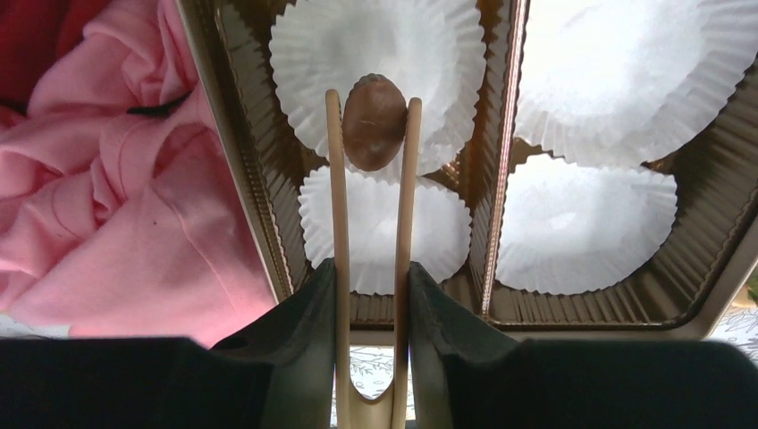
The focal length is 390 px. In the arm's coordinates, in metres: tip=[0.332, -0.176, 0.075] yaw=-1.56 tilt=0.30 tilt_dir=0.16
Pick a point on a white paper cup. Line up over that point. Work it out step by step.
White paper cup: at (441, 239)
Spot straight below the gripper: (382, 188)
Error right in the image ≈ 0.032 m
Error up in the image ≈ -0.023 m
Image right, in the arm's axes = (cos(yaw), sin(yaw)) = (cos(-1.56), sin(-1.56)) = (0.011, -1.000)
Image up, in the arm's axes = (-sin(yaw), cos(yaw)) = (1.000, 0.011)
Move = error right × image right + error up × image up = 0.032 × (0.011, -1.000) + (-0.023) × (1.000, 0.011) = (-0.023, -0.032) m
New position = tip + move = (0.332, -0.176) + (-0.023, -0.032) = (0.309, -0.208) m
Distance to move = √((-0.023)² + (-0.032)²) = 0.039 m
Lined up to begin with (within 0.02 m)? 0.039 ≥ 0.02, so no
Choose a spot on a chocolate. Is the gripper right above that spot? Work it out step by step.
Chocolate: at (374, 116)
Spot straight below the gripper: (382, 188)
Error right in the image ≈ -0.001 m
Error up in the image ≈ 0.052 m
Image right, in the arm's axes = (cos(yaw), sin(yaw)) = (cos(-1.56), sin(-1.56)) = (0.011, -1.000)
Image up, in the arm's axes = (-sin(yaw), cos(yaw)) = (1.000, 0.011)
Move = error right × image right + error up × image up = -0.001 × (0.011, -1.000) + 0.052 × (1.000, 0.011) = (0.052, 0.002) m
New position = tip + move = (0.332, -0.176) + (0.052, 0.002) = (0.384, -0.174) m
Distance to move = √(0.052² + 0.002²) = 0.052 m
Lined up (within 0.02 m)? 0.052 ≥ 0.02, so no
